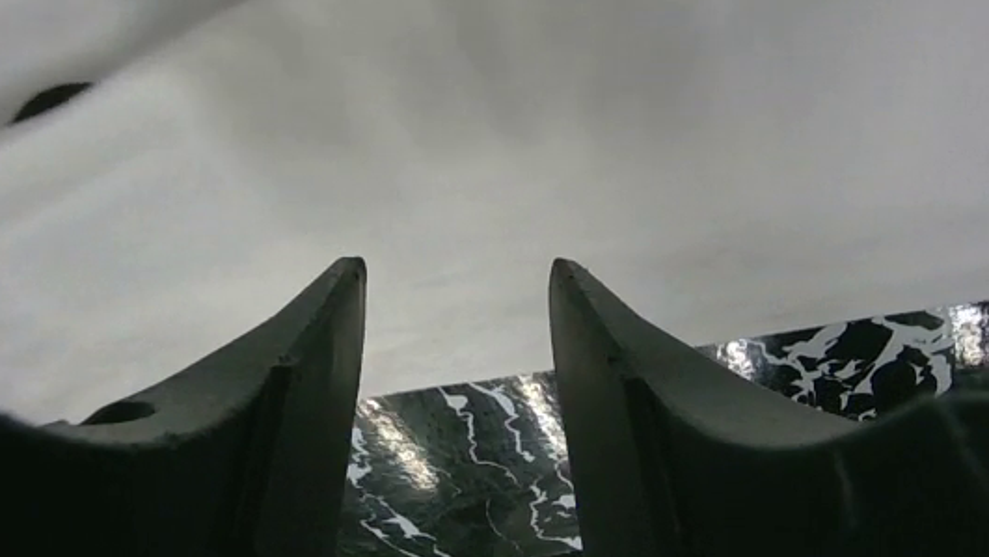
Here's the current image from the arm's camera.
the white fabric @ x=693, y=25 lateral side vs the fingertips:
Right.
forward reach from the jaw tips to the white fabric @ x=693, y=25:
4.7 centimeters.
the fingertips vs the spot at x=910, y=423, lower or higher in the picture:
Higher.
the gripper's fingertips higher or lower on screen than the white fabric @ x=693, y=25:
Lower.
